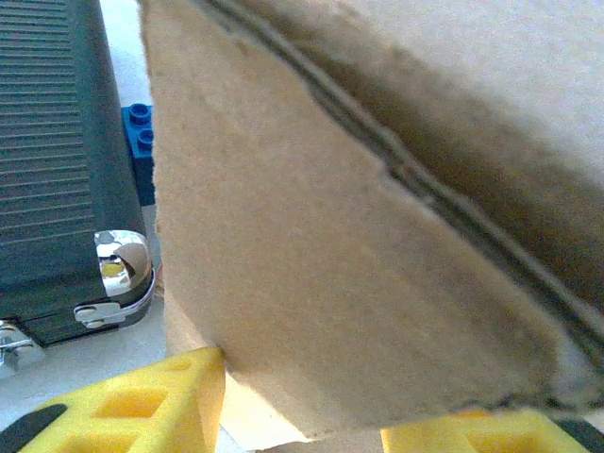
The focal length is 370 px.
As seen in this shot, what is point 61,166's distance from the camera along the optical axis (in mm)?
116

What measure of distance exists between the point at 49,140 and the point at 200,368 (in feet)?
0.31

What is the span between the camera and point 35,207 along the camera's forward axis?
107 millimetres

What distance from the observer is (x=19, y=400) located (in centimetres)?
13.6

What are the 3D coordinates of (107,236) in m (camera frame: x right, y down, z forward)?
(-0.056, 0.003, 0.109)

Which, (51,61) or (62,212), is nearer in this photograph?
(62,212)

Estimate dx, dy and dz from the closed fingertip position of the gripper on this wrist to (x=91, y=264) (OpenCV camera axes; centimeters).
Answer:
(-6.0, -2.5, 1.3)

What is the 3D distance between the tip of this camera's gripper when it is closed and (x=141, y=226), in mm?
68

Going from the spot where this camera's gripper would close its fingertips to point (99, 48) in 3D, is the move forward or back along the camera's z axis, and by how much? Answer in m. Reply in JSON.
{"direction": "forward", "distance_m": 0.060}

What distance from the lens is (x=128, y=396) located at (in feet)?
0.23

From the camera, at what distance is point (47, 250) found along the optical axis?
10.3 cm

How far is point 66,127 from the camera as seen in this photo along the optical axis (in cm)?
12.4

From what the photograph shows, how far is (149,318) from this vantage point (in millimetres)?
164

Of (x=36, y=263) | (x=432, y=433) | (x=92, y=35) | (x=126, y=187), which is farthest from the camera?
(x=92, y=35)

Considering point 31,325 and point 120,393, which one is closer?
point 120,393

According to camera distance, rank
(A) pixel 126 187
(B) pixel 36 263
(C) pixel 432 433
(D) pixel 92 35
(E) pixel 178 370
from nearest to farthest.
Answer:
(C) pixel 432 433 < (E) pixel 178 370 < (B) pixel 36 263 < (A) pixel 126 187 < (D) pixel 92 35

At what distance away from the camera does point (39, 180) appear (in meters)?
0.11

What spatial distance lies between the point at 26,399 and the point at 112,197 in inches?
3.44

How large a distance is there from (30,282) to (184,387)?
6.3cm

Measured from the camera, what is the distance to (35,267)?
101mm

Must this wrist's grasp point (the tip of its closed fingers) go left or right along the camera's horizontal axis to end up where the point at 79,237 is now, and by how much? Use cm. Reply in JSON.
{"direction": "left", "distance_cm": 6.4}

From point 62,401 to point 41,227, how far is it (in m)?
0.06

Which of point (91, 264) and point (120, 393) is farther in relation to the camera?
point (91, 264)

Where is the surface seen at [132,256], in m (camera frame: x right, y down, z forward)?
(-0.050, 0.009, 0.113)

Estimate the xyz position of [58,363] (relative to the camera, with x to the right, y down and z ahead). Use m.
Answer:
(-0.094, 0.054, 0.145)

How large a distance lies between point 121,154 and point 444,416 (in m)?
0.12

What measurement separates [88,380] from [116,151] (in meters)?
0.09
